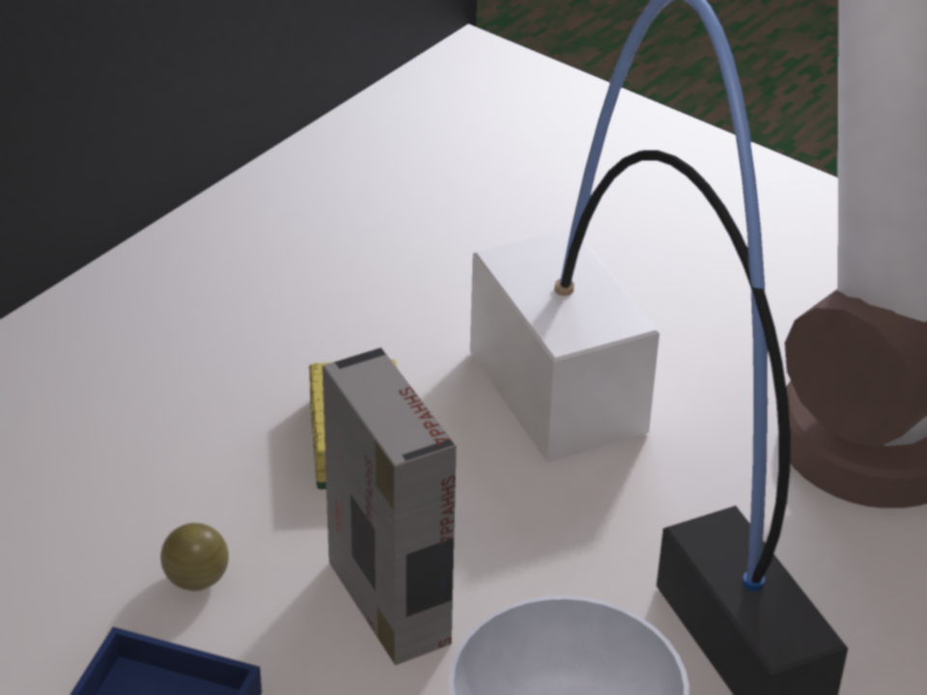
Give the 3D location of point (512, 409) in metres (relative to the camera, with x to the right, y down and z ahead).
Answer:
(0.034, 0.044, 1.371)

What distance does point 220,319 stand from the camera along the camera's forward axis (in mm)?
1448

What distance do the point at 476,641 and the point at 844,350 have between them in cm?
30.9

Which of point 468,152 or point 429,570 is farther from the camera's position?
point 468,152

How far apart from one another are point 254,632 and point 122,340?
307 mm

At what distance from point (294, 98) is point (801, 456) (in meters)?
0.552

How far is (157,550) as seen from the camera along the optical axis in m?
1.264

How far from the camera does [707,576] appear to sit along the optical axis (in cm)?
117.9

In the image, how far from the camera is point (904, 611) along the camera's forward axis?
1236 mm

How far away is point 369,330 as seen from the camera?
1.442 m

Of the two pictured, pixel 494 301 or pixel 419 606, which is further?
pixel 494 301

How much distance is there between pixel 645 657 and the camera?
1.162 m

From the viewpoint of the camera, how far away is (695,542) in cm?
120.2

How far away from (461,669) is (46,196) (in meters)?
0.513

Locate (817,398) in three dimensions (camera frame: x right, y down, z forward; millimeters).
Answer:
(234, 33, 1294)

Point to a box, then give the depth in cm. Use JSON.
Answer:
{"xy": [389, 503], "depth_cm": 111.3}

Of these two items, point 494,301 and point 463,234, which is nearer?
point 494,301

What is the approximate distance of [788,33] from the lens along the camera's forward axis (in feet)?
10.572
